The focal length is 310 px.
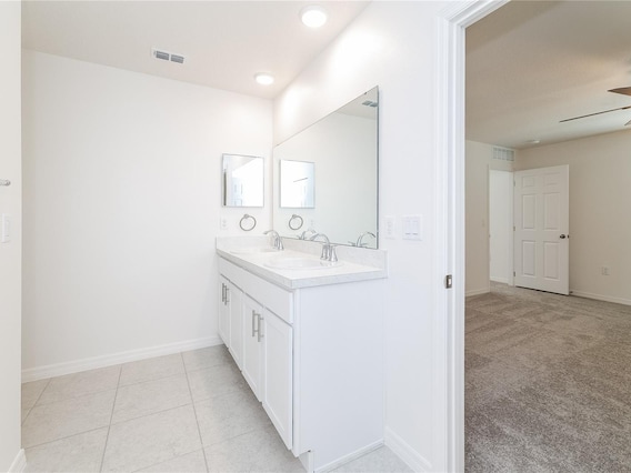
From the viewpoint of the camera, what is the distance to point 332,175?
230 cm

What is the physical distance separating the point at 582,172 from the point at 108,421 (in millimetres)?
6413

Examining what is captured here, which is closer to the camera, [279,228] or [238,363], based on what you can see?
[238,363]

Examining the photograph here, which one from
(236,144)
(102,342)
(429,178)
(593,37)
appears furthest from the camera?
(236,144)

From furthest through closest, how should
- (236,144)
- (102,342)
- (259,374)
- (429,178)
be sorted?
(236,144)
(102,342)
(259,374)
(429,178)

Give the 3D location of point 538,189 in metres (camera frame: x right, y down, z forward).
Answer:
(3.71, -0.79, 5.13)

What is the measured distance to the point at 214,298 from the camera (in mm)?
2978

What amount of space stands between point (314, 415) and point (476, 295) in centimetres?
416

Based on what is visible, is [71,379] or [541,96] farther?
[541,96]

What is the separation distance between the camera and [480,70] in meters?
2.65

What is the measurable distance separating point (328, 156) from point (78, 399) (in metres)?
2.37

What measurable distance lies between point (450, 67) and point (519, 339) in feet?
9.25

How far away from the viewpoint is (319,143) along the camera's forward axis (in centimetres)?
239

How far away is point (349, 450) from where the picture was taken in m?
1.54

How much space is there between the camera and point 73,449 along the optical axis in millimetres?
1612

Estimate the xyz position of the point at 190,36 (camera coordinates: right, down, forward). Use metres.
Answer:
(-0.84, -1.35, 2.12)

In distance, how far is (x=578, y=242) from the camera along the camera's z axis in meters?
4.83

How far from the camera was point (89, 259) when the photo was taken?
2.53 m

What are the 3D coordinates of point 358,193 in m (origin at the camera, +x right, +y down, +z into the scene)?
(0.27, -0.27, 1.95)

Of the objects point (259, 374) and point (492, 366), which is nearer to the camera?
point (259, 374)

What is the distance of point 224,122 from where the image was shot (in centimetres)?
298

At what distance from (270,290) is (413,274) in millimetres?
725

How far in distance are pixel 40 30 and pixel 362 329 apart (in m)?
2.79
